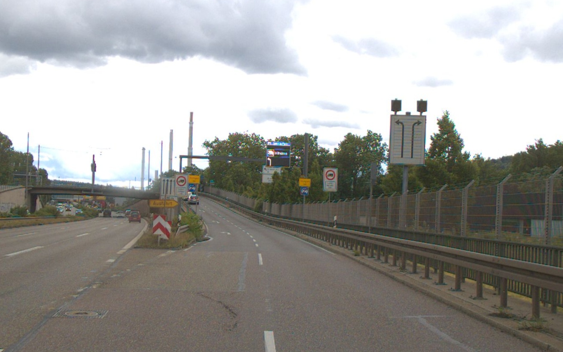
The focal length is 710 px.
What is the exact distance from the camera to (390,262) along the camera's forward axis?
74.2 feet

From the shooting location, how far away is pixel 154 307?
11.1 m

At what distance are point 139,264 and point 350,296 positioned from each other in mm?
8768

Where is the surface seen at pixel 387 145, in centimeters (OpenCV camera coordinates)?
(377, -103, 2574)

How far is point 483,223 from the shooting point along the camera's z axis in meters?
16.2

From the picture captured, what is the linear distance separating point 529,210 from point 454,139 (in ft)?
46.3

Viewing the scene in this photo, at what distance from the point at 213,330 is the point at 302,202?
5743 cm

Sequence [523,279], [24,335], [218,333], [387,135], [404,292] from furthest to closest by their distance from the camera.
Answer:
[387,135]
[404,292]
[523,279]
[218,333]
[24,335]

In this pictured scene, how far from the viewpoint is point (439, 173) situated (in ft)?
88.4

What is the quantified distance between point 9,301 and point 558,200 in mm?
9384

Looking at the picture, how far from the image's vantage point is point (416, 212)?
75.1 feet

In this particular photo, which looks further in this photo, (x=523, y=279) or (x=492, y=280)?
(x=492, y=280)

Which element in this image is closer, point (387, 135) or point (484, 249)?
point (484, 249)

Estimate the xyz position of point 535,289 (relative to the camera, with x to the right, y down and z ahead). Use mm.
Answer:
(4355, 1860, 12469)

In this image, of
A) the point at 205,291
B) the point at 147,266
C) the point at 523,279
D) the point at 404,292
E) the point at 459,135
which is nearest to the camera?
the point at 523,279

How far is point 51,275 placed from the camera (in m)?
16.2

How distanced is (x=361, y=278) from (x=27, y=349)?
10988 millimetres

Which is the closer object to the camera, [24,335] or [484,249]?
[24,335]

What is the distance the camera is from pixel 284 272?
18.8 meters

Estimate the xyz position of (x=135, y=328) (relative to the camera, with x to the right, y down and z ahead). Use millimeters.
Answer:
(-1875, 1863, 8997)

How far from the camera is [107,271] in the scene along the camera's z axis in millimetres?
17653

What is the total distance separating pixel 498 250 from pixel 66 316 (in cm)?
865

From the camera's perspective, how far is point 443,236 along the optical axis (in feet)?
61.0
